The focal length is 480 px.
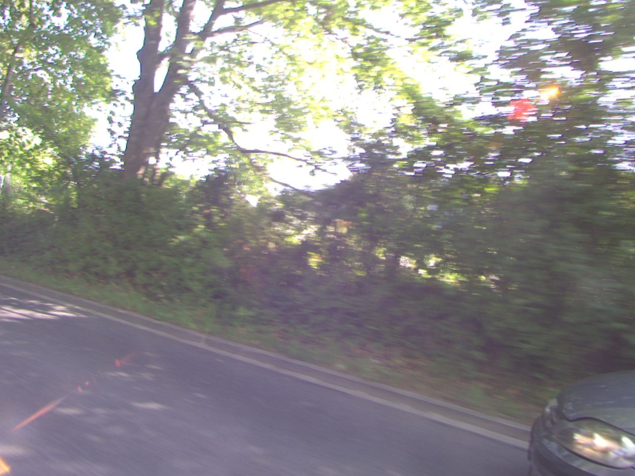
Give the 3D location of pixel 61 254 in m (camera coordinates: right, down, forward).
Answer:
(-5.13, 0.32, 9.57)

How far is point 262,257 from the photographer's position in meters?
7.63

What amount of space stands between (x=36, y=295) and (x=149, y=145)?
10.7ft

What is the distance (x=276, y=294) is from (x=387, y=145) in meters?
2.54

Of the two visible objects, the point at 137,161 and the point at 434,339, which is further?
the point at 137,161

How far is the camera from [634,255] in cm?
517

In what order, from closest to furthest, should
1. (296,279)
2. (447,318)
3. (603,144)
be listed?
(603,144)
(447,318)
(296,279)

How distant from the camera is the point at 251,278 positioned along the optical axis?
7415 mm

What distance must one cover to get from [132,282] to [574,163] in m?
7.05

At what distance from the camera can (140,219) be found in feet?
28.2

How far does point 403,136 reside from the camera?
6867mm

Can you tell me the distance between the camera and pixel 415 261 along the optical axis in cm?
635

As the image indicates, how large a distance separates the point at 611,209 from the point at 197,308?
553 centimetres

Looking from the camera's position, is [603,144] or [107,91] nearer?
[603,144]

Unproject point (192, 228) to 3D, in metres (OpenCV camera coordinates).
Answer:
(-2.10, -0.14, 8.01)

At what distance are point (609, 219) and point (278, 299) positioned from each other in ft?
14.3

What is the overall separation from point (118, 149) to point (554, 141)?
8.39 meters

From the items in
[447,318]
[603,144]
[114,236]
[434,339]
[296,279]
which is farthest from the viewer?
[114,236]

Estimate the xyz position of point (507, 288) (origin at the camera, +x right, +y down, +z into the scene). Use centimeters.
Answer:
(226, 58, 576)

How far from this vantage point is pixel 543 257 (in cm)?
511

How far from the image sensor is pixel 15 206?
11237 mm

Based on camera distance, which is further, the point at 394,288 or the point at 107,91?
the point at 107,91

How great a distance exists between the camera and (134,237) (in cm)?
843
